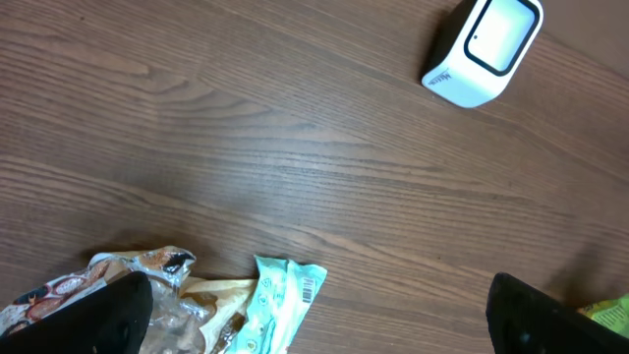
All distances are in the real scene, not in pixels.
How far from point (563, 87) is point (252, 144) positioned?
19.56 inches

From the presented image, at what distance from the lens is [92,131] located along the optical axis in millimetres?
313

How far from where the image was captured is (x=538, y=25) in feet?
1.21

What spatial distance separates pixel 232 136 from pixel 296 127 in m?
0.07

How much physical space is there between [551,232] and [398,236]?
271 millimetres

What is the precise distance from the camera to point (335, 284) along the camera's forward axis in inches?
15.15

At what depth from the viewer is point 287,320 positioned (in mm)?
318

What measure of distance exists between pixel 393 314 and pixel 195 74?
1.220 ft

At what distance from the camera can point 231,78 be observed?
0.35 metres

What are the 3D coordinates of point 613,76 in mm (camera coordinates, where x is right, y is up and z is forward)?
(501, 172, 534)

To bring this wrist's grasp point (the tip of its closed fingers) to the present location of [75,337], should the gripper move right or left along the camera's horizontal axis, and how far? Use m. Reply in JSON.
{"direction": "left", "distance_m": 0.046}

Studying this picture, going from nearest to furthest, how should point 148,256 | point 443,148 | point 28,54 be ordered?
point 148,256 < point 28,54 < point 443,148

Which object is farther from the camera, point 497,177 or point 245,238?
point 497,177

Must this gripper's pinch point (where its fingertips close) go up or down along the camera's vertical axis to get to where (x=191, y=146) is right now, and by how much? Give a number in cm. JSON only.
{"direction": "up", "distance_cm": 6.8}

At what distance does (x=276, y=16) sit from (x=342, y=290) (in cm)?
33.4

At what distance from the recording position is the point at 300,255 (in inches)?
14.66

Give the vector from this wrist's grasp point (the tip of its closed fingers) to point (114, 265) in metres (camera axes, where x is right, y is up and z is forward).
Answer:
(-0.166, -0.038, 0.166)

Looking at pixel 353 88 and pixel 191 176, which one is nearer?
pixel 191 176

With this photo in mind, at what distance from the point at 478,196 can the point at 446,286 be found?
0.13m

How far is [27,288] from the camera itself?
295mm

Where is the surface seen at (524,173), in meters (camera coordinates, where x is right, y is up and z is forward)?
(0.311, 0.007, 0.474)

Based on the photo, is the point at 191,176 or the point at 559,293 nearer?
the point at 191,176

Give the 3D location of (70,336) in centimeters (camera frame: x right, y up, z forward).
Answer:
(-4.7, -3.0, 6.1)

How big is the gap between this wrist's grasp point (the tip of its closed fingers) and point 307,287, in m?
0.26

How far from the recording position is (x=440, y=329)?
1.402ft

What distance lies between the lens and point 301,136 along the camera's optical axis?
375 mm

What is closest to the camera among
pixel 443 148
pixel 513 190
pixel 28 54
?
pixel 28 54
